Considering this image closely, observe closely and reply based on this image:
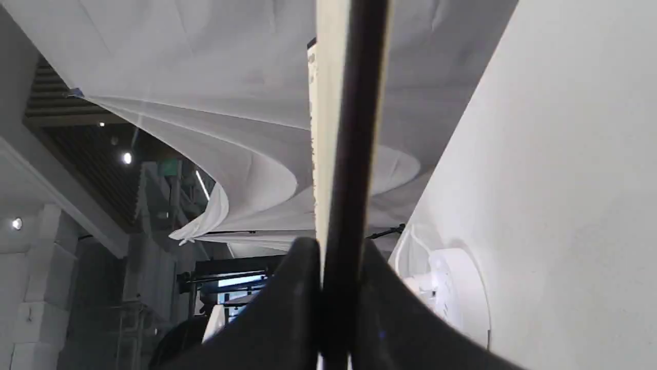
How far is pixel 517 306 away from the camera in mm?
462

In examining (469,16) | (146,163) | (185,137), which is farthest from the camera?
(146,163)

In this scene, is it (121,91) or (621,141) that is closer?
(621,141)

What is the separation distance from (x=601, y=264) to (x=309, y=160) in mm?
1745

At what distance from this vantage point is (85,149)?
384.8 centimetres

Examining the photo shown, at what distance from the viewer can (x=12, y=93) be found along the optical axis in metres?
3.004

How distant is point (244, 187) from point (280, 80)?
783 mm

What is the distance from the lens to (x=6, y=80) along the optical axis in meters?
2.946

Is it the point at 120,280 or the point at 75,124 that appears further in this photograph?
the point at 120,280

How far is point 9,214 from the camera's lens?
371.5 centimetres

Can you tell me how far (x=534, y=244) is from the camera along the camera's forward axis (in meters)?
0.422

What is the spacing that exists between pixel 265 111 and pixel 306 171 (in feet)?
1.567

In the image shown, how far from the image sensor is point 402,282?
0.091 m

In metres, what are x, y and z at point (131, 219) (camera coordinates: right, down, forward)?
(-2.021, 0.611, 4.716)

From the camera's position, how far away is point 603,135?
320 millimetres

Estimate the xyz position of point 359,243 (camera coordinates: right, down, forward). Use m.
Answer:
(0.005, 0.017, 0.093)

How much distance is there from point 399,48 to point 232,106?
623 mm

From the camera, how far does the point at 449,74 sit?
1.664 metres

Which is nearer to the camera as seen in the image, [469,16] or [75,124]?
[469,16]

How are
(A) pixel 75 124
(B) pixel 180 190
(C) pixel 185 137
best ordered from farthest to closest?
(B) pixel 180 190
(A) pixel 75 124
(C) pixel 185 137

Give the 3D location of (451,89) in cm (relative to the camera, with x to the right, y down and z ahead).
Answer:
(44.2, -25.8, 172.6)

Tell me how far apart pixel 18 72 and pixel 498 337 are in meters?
3.479

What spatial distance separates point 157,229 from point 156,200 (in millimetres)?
325
